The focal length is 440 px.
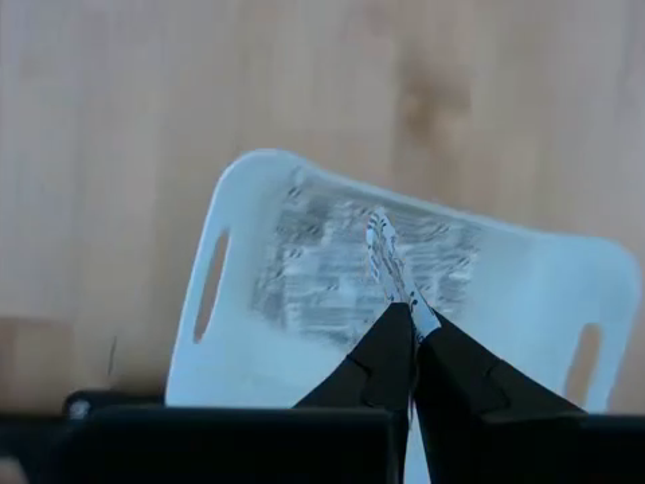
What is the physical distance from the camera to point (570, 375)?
0.27m

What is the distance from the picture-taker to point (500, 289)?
268 mm

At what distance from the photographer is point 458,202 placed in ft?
0.88

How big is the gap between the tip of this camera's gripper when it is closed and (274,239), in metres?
0.17

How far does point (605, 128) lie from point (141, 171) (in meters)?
0.29

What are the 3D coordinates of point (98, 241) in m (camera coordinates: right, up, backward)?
(-0.134, 0.000, -0.277)

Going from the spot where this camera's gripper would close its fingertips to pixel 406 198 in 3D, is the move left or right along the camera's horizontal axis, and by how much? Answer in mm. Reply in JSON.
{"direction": "right", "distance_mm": 32}

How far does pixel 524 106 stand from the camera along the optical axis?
0.869 ft

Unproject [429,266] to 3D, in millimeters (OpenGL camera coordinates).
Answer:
(66, -15, -265)

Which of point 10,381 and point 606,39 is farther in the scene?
point 10,381

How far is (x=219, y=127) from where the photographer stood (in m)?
0.27

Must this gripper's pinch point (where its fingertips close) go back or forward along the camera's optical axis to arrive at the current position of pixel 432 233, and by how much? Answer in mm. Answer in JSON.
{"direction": "forward", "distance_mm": 159}

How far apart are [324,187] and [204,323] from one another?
111 millimetres

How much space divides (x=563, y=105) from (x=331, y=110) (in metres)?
0.15

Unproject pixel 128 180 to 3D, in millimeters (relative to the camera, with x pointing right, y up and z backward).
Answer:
(-116, 37, -275)

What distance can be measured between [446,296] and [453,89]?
0.13 m

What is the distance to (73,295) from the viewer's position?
0.28 m

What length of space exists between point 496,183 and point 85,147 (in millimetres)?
253

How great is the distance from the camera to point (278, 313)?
0.27 metres

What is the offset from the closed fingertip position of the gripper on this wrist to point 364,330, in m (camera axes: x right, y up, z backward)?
(0.005, -0.034, -0.158)

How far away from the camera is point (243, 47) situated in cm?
26.9

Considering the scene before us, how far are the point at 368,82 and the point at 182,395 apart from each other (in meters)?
0.22

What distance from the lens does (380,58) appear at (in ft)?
0.88
